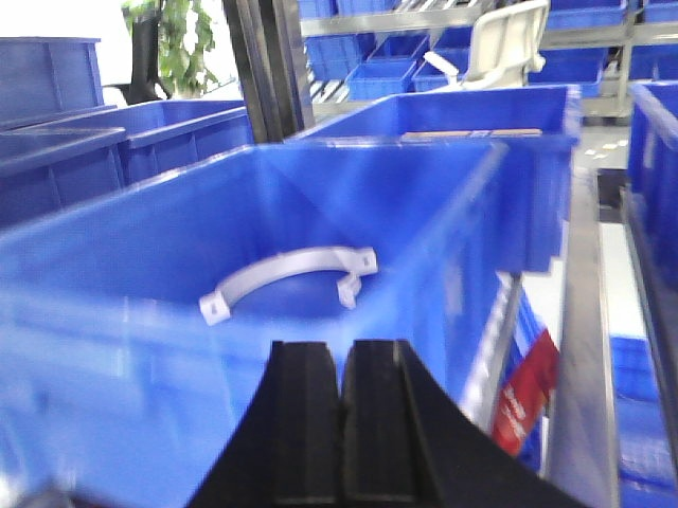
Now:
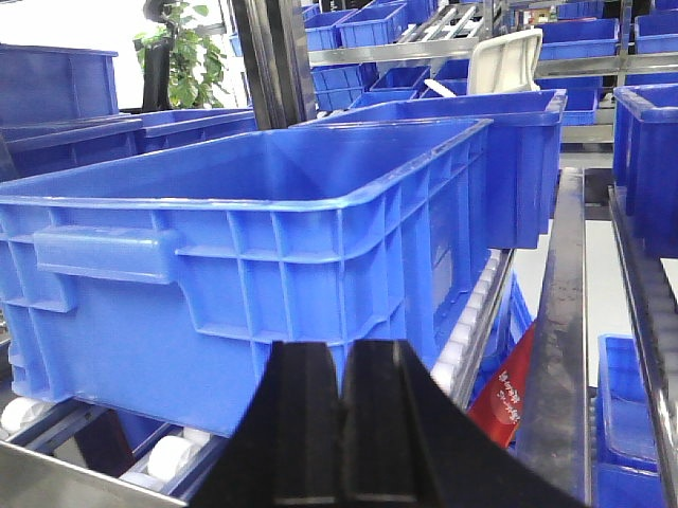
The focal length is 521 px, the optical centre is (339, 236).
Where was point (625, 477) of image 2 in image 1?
[633, 494]
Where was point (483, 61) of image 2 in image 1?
[486, 35]
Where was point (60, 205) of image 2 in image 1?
[21, 314]
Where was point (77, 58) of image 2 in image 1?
[59, 48]
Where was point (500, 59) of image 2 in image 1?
[504, 32]
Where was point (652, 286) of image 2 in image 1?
[676, 329]
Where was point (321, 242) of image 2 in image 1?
hidden
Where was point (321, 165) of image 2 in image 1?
[319, 183]
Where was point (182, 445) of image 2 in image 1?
out of view
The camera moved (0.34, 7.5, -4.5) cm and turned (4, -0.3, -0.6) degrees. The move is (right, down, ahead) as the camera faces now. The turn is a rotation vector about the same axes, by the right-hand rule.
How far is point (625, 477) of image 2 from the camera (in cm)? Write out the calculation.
Match in image 1: (633, 494)
Lens distortion: small
Corrected for the turn = (633, 494) rotated by (-4, 0.3, 0.6) degrees = (645, 545)
Shift in y = 545 − 477 = 68 px
Pixels from centre = 545 − 236 = 309 px
Depth = (focal length × move down − pixels from centre × move ahead) ÷ shift = (521 × 7.5 − 309 × (-4.5)) ÷ 68 = (3907.5 − (-1390.5)) ÷ 68 = 5298 ÷ 68 = 77.9 cm
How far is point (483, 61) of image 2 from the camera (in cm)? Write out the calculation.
Match in image 1: (486, 35)
Lens distortion: small
Corrected for the turn = (486, 35) rotated by (-4, 0.3, 0.6) degrees = (487, 77)
Shift in y = 77 − 61 = 16 px
Pixels from centre = 77 − 236 = -159 px
Depth = (focal length × move down − pixels from centre × move ahead) ÷ shift = (521 × 7.5 − (-159) × (-4.5)) ÷ 16 = (3907.5 − 715.5) ÷ 16 = 3192 ÷ 16 = 199.5 cm
